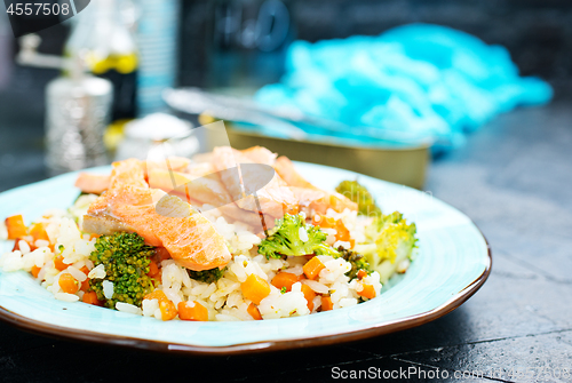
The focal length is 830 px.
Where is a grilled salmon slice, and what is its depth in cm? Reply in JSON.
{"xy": [156, 220], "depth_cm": 40.5}
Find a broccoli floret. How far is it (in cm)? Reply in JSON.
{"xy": [122, 268], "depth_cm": 39.6}
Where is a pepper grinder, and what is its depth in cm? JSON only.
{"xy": [71, 110], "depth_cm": 70.4}
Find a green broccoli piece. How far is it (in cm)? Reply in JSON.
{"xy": [293, 240], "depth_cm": 41.5}
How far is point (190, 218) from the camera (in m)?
0.403
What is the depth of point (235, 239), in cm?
41.6
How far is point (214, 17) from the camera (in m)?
0.949
